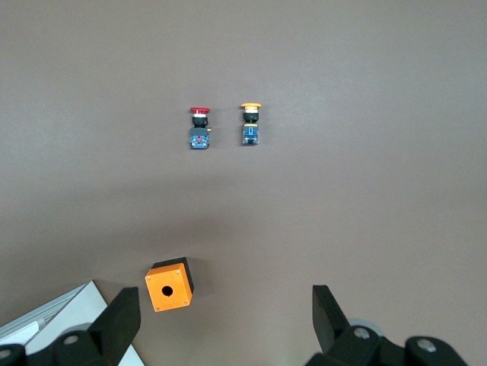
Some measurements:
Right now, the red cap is 44.3 cm from the gripper tips.
